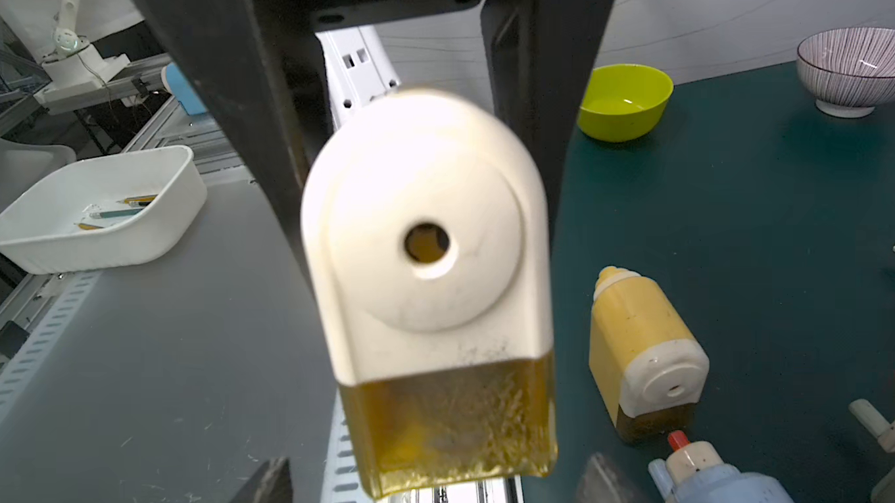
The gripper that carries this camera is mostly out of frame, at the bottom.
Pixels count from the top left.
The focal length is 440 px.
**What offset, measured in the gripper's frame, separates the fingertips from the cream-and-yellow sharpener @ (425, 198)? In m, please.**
left 0.002; up 0.060; forward 0.004

